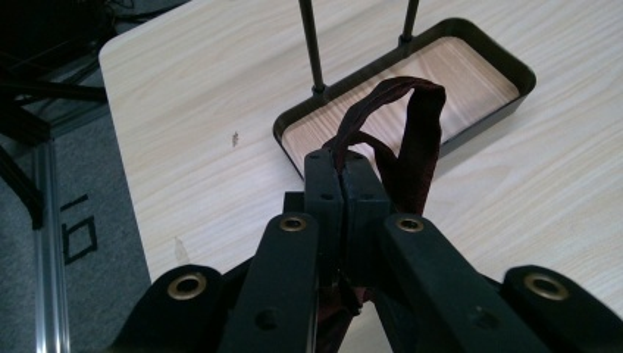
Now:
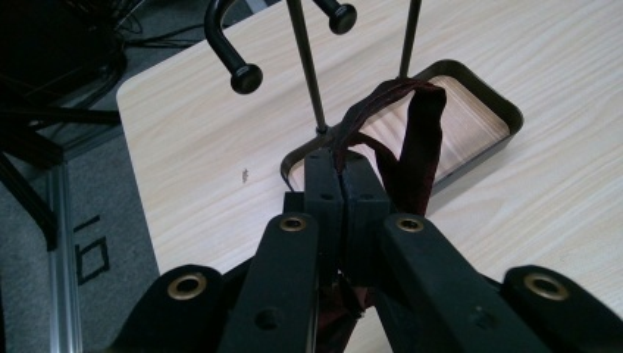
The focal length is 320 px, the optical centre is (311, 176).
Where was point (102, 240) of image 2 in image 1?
[90, 219]
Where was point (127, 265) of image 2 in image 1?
[115, 245]
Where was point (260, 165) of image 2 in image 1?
[252, 128]
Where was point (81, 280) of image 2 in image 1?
[68, 259]
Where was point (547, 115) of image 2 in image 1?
[559, 80]
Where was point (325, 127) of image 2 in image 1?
[322, 86]
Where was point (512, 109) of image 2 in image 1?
[523, 72]
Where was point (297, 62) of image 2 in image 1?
[294, 23]
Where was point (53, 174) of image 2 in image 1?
[39, 151]
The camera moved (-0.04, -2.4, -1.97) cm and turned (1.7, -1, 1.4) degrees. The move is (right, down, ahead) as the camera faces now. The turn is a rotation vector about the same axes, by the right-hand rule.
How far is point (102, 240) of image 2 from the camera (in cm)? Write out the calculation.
Match in image 1: (90, 219)
Lens distortion: small
With the camera's turn undone = (90, 219) rotated by (-1.7, 1, -1.4) degrees = (98, 233)
Shift in y = 233 − 240 = -7 px, too small to triangulate
Depth ≈ 105.1 cm
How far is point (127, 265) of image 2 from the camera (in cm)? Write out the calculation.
Match in image 1: (115, 245)
Lens distortion: small
With the camera's turn undone = (115, 245) rotated by (-1.7, 1, -1.4) degrees = (123, 259)
Shift in y = 259 − 265 = -6 px, too small to triangulate
Depth ≈ 99.9 cm
